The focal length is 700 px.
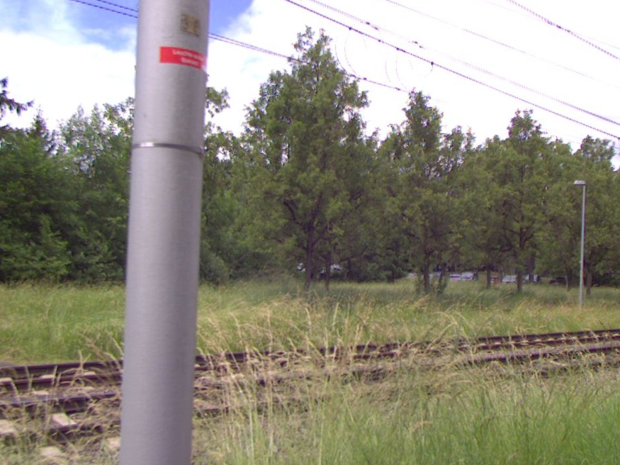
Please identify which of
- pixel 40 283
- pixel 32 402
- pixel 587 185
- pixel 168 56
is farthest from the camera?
pixel 587 185

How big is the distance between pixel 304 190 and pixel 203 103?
24.2m

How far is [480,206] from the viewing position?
31003mm

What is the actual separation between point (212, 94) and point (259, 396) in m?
7.32

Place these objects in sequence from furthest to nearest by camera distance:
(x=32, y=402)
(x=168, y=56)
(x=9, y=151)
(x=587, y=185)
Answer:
(x=587, y=185) > (x=9, y=151) > (x=32, y=402) > (x=168, y=56)

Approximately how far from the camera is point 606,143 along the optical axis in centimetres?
4142

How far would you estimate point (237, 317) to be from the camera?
60.7 feet

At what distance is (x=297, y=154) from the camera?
25.9m

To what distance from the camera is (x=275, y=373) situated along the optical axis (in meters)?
11.1

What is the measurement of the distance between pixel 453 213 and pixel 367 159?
6846 millimetres

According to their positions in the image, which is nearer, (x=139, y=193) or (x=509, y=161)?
(x=509, y=161)

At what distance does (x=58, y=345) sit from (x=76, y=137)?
20601mm

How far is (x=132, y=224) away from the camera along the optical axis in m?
33.1

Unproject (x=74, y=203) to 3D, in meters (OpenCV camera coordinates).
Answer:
(-10.20, -1.20, 30.60)

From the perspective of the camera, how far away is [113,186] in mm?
34359

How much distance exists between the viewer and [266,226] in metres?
25.3

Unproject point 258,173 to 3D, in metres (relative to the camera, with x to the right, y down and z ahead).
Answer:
(-1.84, -2.02, 25.37)

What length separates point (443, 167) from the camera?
33215 mm

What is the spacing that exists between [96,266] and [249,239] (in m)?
8.95

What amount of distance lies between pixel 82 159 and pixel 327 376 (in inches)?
993

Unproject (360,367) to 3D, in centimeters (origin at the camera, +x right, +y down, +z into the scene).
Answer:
(87, 225, 1208)

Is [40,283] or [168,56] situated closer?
[168,56]

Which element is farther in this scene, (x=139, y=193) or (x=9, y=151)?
(x=139, y=193)
